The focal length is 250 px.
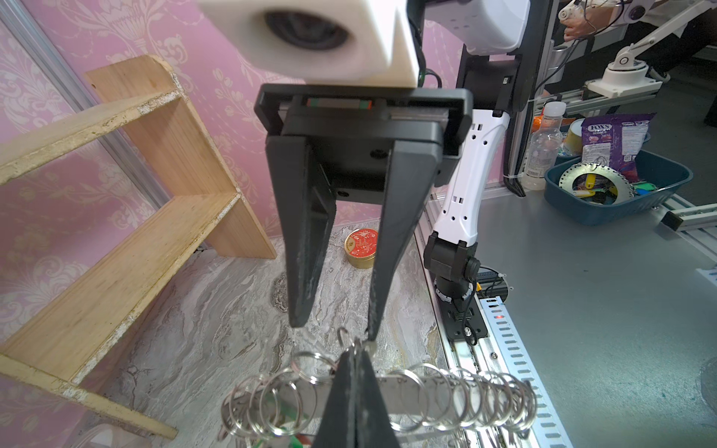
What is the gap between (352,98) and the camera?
0.113 metres

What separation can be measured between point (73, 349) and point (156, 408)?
22.1 centimetres

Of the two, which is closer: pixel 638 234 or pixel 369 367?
pixel 369 367

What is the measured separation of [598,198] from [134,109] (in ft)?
3.138

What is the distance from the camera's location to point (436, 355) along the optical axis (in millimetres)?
443

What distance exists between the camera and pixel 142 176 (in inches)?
27.59

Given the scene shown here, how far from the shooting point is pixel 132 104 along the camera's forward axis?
406 mm

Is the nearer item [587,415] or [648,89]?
[587,415]

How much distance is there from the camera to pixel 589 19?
1.740 ft

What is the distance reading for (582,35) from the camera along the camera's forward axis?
52.7cm

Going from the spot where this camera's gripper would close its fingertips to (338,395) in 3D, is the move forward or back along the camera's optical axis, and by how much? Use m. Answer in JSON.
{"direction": "back", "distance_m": 0.023}

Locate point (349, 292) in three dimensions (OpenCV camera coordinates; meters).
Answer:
(-0.014, 0.155, 0.577)

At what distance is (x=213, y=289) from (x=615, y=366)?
83.1 cm

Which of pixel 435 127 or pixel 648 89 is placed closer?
pixel 435 127

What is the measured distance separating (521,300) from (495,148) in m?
0.286

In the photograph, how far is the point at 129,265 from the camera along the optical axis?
0.458 m

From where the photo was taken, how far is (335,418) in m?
0.064

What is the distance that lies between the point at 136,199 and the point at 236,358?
0.517m

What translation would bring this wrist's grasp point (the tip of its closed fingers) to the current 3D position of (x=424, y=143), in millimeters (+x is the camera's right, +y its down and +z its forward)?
(29, -80, 8)

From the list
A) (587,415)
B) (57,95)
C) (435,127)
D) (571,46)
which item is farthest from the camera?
(57,95)

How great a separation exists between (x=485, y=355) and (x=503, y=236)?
27.9cm

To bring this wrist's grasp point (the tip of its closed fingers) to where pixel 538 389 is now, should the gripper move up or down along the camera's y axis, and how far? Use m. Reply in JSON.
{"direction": "down", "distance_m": 0.188}

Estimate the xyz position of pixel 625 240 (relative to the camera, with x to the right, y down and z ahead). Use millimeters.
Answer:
(560, 40, 520)

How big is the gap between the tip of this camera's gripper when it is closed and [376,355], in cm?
41.6

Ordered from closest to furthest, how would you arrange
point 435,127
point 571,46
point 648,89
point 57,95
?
point 435,127 → point 571,46 → point 57,95 → point 648,89

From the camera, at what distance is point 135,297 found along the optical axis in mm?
394

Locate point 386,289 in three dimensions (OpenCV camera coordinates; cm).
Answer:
(1.3, 2.7, 10.4)
